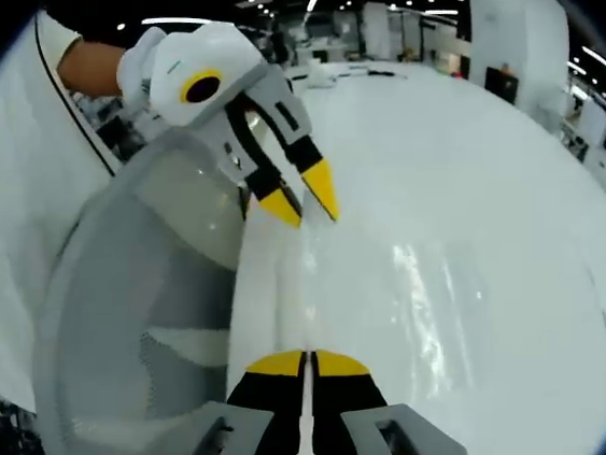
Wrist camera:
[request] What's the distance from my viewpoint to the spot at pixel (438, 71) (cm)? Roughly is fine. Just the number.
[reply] 104
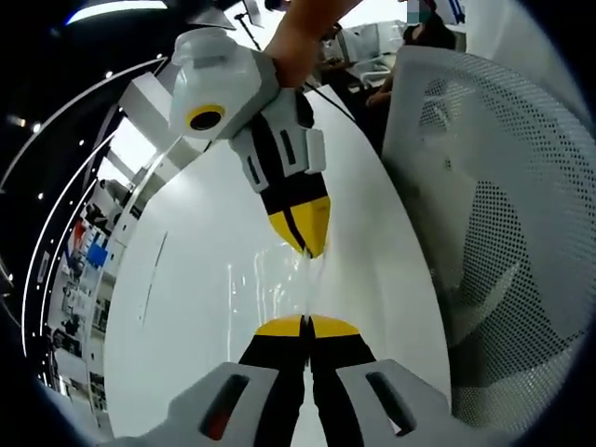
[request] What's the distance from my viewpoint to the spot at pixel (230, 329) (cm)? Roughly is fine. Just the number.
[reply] 22
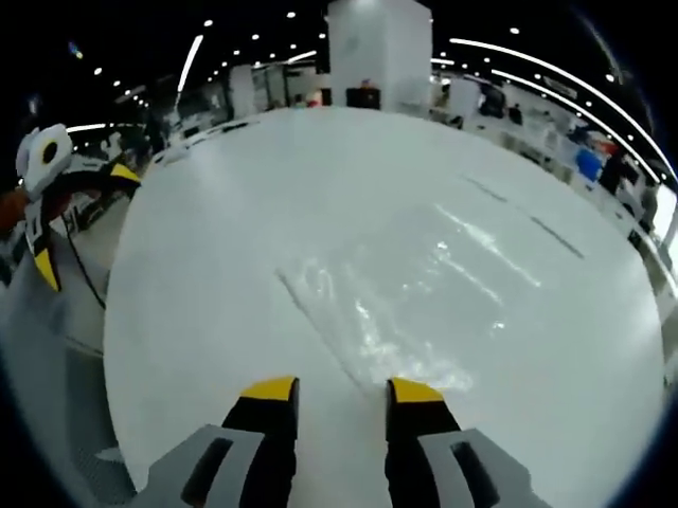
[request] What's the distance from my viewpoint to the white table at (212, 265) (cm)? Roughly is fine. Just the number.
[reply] 21
